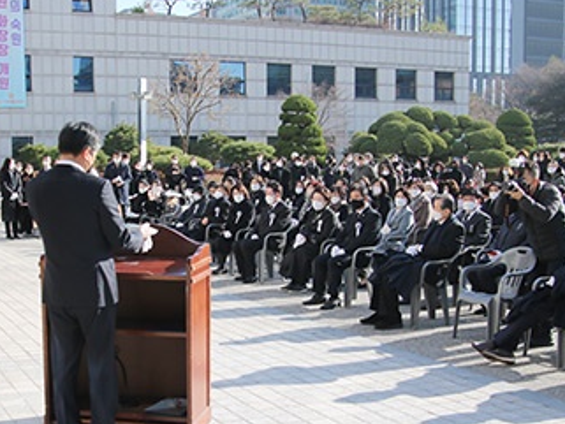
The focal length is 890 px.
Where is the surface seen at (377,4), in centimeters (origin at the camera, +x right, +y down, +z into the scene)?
(798, -1763, 7803)

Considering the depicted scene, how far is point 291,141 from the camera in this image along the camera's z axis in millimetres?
42449

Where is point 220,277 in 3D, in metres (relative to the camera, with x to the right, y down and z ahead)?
(-0.99, 1.05, 14.33)

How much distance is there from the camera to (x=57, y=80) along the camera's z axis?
4575cm

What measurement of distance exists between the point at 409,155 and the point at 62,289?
35.4 m

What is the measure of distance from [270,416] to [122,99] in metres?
42.7

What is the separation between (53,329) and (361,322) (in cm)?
530

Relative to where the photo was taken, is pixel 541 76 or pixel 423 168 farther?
pixel 541 76

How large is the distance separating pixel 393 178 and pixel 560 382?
14210 millimetres

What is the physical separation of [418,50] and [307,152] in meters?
19.8

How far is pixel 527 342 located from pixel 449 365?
2.58 feet

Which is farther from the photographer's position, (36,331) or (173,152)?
(173,152)

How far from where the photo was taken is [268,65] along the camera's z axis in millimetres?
52797

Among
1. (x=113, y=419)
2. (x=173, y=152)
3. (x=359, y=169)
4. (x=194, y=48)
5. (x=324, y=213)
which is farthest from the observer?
(x=194, y=48)

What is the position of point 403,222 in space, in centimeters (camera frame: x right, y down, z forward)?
(157, 14, 1186)

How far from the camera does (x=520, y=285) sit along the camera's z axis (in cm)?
899

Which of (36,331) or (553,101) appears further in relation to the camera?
(553,101)

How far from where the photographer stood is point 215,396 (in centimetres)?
720

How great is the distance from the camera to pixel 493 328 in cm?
895

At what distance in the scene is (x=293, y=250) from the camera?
41.9ft

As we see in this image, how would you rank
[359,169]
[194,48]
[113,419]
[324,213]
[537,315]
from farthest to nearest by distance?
[194,48]
[359,169]
[324,213]
[537,315]
[113,419]

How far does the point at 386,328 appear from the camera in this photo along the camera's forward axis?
399 inches

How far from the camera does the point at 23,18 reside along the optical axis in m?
44.0
